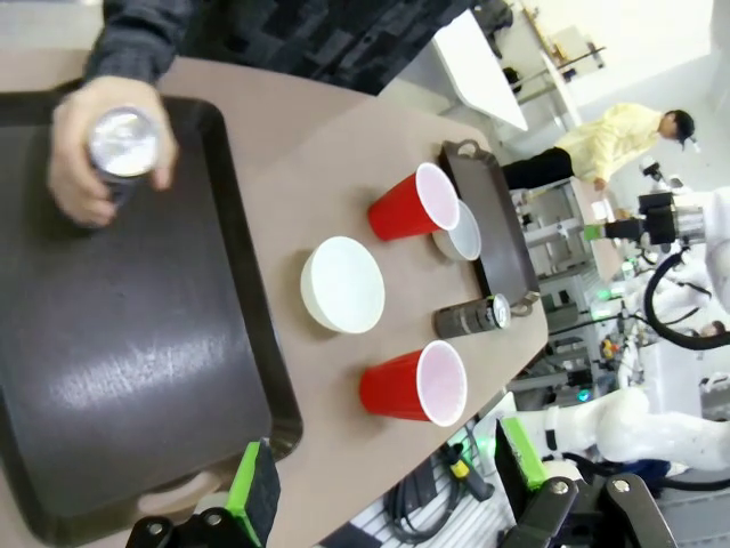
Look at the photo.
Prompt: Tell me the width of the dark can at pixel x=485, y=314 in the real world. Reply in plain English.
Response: 46 mm wide.

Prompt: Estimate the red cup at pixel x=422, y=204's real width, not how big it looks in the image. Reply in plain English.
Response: I'd estimate 77 mm.

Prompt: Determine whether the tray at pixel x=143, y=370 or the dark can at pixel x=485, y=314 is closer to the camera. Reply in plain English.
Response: The nearer one is the tray.

